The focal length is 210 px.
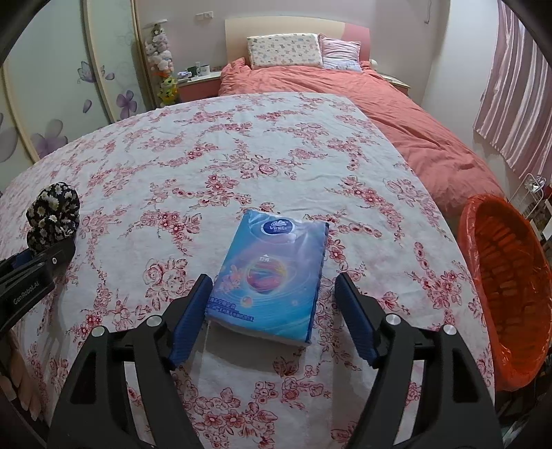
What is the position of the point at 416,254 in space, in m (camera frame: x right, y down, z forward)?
(0.105, 0.022, 0.133)

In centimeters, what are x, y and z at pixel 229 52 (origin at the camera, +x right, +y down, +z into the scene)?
(-43.4, -161.1, 147.4)

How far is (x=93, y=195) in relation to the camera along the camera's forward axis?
0.576 ft

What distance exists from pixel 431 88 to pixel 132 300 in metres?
3.356

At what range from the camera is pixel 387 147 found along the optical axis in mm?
222

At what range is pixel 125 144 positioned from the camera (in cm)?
24.0

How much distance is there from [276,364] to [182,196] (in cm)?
14.7

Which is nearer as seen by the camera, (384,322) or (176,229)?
(384,322)

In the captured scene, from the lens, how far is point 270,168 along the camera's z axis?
0.623 ft

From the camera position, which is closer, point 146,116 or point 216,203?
point 216,203

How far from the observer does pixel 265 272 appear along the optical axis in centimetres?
10.5

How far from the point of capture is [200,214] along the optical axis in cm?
15.7

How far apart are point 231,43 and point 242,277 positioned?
218.5cm

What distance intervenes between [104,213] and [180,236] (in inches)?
4.02

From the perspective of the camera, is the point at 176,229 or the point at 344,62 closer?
the point at 176,229

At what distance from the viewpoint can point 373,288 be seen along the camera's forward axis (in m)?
0.120

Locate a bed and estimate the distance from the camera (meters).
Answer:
(396, 114), 0.950 meters

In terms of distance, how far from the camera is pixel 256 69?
1396mm
